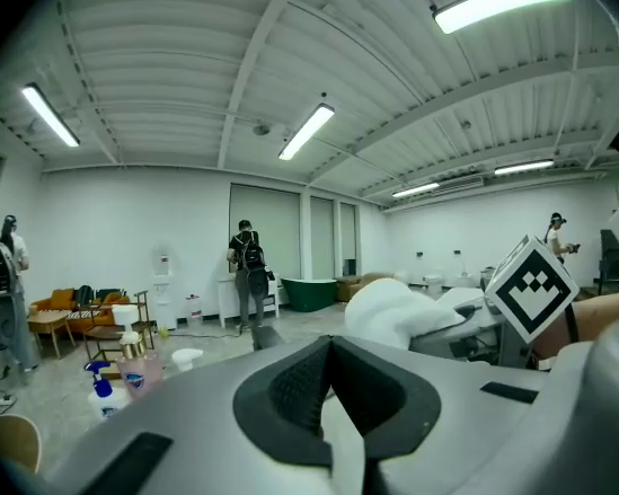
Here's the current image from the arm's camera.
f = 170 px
1. distance from the surface at (204,146) to the surface at (350,179)? [feet] Just the number.
10.4
2. Distance of the surface at (204,146) from the lens? [feet] Just the number.
7.9
3. I need to know if the surface at (307,283) is closer than 15 feet to the camera. Reply YES or NO.
YES
4. From where this photo was taken, how far away is the surface at (410,123)? [feet] Just the number.
5.6
5. What distance is the surface at (345,228) from the camera at? [feet] Just the number.
15.8
6. Given the surface at (194,306) and the surface at (462,252), return the one closer to the camera.
surface at (194,306)
7. depth from camera for the surface at (350,179)
[feet] Just the number.
13.1
